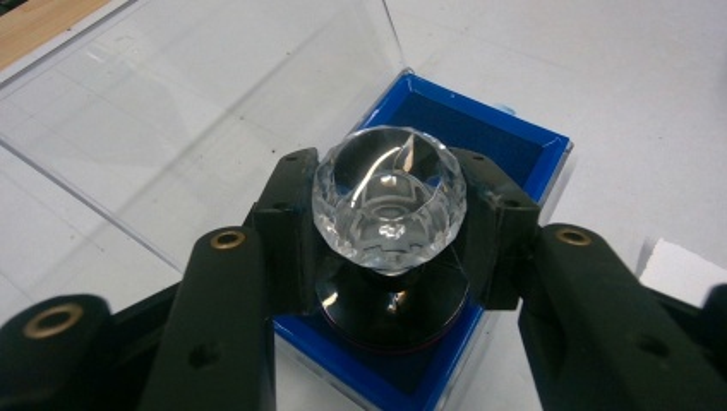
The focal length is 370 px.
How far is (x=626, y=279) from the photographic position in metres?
0.06

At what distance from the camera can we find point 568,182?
16.9cm

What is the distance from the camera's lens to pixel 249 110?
7.87 inches

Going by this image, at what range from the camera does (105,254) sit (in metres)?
0.16

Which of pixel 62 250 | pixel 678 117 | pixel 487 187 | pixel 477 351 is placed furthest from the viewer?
pixel 678 117

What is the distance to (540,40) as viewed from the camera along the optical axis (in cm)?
21.7

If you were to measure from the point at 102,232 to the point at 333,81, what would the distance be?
136 millimetres

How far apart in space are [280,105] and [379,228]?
143 mm

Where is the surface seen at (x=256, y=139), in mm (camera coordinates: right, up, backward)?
(-55, 34, -190)

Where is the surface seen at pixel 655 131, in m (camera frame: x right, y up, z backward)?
(0.143, 0.037, -0.181)

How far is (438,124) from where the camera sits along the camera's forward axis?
17.0 centimetres

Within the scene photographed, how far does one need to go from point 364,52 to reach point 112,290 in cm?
17.6

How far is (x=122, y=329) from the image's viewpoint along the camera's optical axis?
0.206 ft

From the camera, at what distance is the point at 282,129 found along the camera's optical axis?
0.632 ft

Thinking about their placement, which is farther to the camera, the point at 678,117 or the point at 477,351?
the point at 678,117

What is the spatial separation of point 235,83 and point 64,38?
0.13m

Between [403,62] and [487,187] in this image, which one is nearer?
[487,187]
